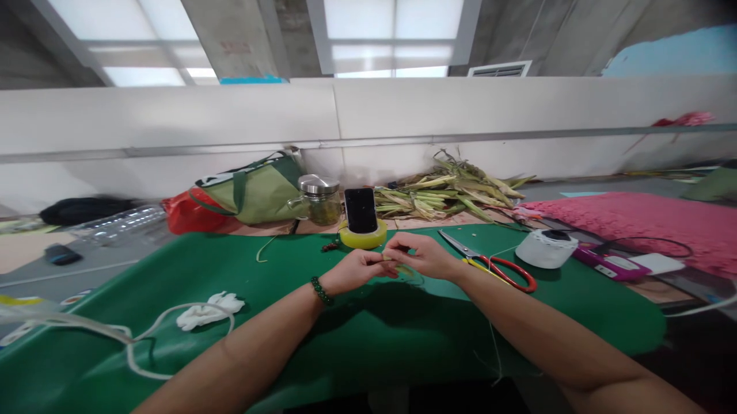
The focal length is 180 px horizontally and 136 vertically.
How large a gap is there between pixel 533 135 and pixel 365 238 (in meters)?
0.846

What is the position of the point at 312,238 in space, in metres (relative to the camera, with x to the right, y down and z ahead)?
(-0.143, 0.106, 0.485)

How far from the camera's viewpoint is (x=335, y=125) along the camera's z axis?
61.4 cm

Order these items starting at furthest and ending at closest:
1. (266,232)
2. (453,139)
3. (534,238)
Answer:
(453,139)
(266,232)
(534,238)

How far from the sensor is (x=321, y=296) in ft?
0.778

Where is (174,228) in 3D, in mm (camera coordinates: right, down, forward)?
(-528, 71, 497)

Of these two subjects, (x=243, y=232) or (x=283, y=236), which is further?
(x=243, y=232)

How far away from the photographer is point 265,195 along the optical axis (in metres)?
0.486

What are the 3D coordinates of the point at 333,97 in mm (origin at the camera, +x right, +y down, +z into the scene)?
(-98, -460, 553)

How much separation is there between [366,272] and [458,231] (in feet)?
1.132

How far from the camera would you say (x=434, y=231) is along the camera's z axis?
1.604 feet

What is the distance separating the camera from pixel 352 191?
1.462 feet

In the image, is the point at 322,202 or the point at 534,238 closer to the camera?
the point at 534,238

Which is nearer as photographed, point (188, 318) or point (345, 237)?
point (188, 318)

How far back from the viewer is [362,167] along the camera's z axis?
0.733 meters

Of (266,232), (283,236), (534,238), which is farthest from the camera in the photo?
(266,232)

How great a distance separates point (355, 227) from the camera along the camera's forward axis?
1.485 feet

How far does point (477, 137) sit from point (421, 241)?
0.678m

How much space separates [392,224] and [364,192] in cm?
16.7

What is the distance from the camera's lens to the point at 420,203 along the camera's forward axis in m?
0.568

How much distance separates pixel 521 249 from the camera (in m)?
0.387

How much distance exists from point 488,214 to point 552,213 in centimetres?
16.4

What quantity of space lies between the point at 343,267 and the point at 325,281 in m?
0.034
